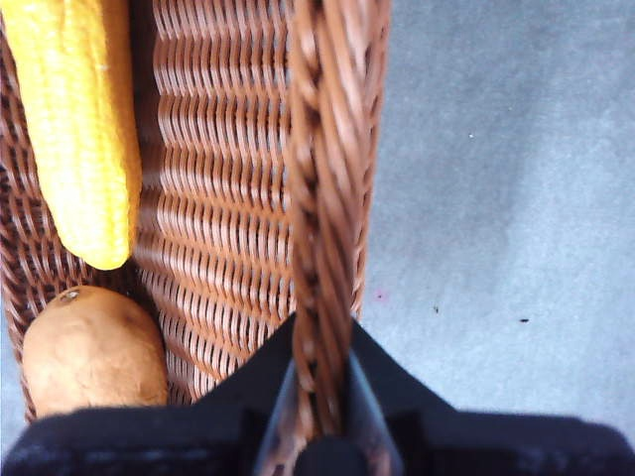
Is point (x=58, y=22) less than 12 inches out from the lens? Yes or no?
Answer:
yes
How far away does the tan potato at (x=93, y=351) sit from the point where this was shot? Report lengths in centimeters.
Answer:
around 20 centimeters
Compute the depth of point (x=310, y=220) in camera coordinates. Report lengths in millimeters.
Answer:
around 99 millimeters
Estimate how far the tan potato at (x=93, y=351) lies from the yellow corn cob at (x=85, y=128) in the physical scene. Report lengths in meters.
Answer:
around 0.10 meters
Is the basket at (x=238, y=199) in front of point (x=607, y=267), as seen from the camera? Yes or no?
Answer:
yes
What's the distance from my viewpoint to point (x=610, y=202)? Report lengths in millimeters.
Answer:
around 272 millimeters
